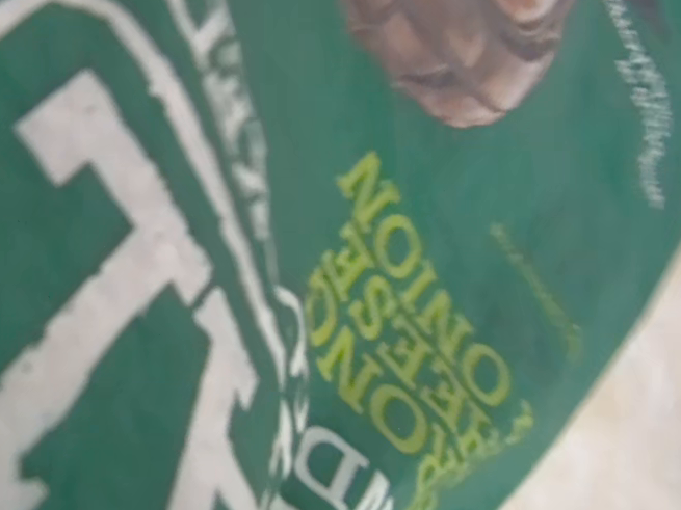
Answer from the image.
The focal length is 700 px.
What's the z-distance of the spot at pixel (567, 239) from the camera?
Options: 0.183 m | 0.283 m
0.183 m
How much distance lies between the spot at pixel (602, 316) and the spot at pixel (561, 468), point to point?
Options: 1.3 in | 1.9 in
1.9 in
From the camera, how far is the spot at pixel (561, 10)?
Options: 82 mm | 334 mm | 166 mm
166 mm
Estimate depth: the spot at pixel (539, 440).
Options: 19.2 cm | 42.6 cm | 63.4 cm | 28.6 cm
19.2 cm
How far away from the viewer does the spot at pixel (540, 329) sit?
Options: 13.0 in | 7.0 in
7.0 in
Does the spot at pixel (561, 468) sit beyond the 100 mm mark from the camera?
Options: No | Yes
Yes
